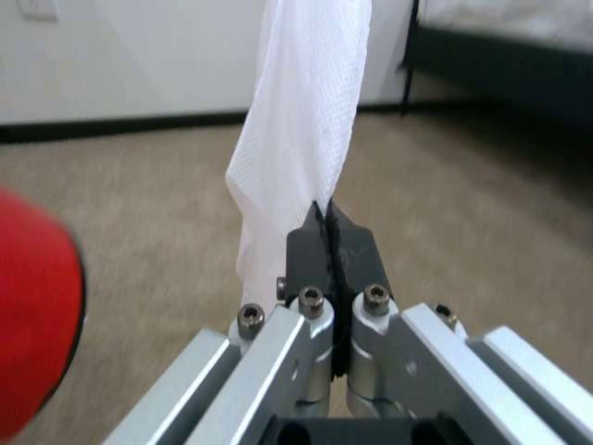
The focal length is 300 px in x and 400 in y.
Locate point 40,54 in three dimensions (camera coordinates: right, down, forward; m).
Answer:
(-0.798, -0.403, 0.927)

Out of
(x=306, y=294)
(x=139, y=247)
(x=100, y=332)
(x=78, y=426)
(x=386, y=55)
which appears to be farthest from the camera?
(x=386, y=55)

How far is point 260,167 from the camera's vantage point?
16.3cm

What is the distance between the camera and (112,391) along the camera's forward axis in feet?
1.334

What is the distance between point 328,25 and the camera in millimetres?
134

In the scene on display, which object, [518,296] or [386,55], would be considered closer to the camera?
[518,296]

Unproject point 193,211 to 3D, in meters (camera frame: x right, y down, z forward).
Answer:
(-0.255, -0.029, 0.735)

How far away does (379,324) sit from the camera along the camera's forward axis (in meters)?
0.084

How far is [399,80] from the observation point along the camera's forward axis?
149.7 centimetres

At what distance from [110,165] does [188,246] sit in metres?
0.438

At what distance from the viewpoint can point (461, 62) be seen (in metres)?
1.198

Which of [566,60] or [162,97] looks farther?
[162,97]

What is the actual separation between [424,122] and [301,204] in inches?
51.39

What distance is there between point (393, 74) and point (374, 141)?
0.522 m

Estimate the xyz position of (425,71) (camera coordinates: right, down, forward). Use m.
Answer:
(0.596, -0.541, 1.385)

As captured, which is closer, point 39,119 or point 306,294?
point 306,294

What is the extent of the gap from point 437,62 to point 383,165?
636 mm

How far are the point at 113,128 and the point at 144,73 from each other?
188 mm

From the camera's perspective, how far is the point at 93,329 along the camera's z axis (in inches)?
19.05

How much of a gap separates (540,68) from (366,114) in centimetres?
60.6

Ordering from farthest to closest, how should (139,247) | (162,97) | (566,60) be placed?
(162,97) → (566,60) → (139,247)

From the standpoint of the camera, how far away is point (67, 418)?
1.254 feet

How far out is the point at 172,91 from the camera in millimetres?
1111
